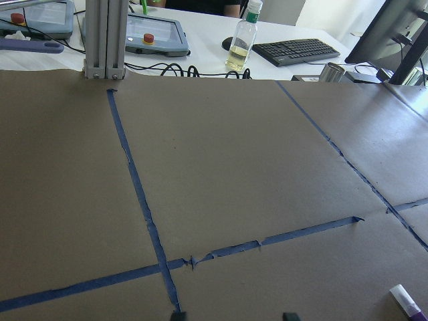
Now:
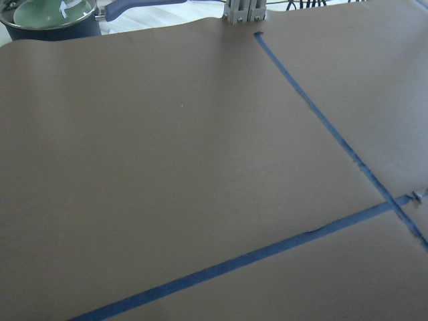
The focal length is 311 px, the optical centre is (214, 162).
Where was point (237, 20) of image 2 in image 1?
[93, 75]
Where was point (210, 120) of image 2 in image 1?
[9, 164]
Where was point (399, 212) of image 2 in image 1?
[166, 276]
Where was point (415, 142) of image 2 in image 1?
[217, 208]
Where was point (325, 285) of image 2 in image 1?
out of view
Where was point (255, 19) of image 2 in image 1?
[113, 77]
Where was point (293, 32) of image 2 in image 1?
[148, 94]
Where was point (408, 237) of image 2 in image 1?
[163, 302]
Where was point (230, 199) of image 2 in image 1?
out of view
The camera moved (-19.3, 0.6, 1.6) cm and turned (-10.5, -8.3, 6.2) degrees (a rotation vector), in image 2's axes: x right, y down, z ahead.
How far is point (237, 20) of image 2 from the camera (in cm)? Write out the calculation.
In image 1: (93, 75)
Lens distortion: small
Without the rotation = (93, 75) rotated by (10.5, 8.3, -6.2) degrees = (125, 27)
Parallax in x = 125 − 237 = -112 px
Pixels from centre = 125 − 214 = -89 px
Depth = (focal length × move right − pixels from centre × move ahead) ÷ parallax = (311 × (-19.3) − (-89) × 1.6) ÷ (-112) = (-6002.3 − (-142.4)) ÷ (-112) = -5859.9 ÷ (-112) = 52.3 cm
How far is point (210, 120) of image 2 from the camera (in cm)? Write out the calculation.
In image 1: (9, 164)
Lens distortion: small
Without the rotation = (9, 164) rotated by (10.5, 8.3, -6.2) degrees = (65, 127)
Parallax in x = 65 − 210 = -145 px
Pixels from centre = 65 − 214 = -149 px
Depth = (focal length × move right − pixels from centre × move ahead) ÷ parallax = (311 × (-19.3) − (-149) × 1.6) ÷ (-145) = (-6002.3 − (-238.4)) ÷ (-145) = -5763.9 ÷ (-145) = 39.8 cm
